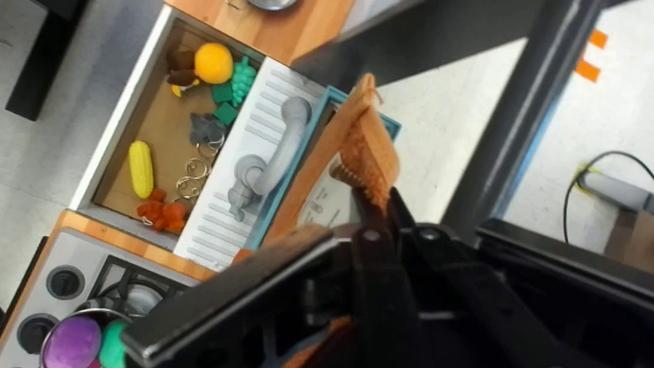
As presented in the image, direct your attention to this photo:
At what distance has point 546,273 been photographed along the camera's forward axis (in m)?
0.111

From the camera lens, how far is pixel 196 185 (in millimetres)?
695

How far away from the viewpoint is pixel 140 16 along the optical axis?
111.7cm

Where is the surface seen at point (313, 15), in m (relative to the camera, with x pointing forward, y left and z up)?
(0.621, 0.019, 0.240)

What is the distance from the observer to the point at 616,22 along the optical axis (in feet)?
5.027

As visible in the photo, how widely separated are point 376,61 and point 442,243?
324mm

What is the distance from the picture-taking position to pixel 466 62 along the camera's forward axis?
1385 mm

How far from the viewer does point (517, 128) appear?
183 mm

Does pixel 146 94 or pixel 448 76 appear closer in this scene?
pixel 146 94

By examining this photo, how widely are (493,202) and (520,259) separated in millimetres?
70

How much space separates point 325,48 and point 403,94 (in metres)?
0.914

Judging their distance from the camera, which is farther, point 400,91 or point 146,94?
point 400,91

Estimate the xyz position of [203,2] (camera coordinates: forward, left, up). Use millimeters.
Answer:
(587, 168, 248)

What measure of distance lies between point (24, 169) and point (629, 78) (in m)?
1.907

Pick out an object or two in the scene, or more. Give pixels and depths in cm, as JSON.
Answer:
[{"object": "railing", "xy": [532, 96], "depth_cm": 18.2}, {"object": "towel", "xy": [370, 144], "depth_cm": 16.1}]

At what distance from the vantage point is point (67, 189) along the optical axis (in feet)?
3.668

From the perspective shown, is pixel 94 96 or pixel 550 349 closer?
pixel 550 349

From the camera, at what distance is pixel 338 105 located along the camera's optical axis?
0.508 metres
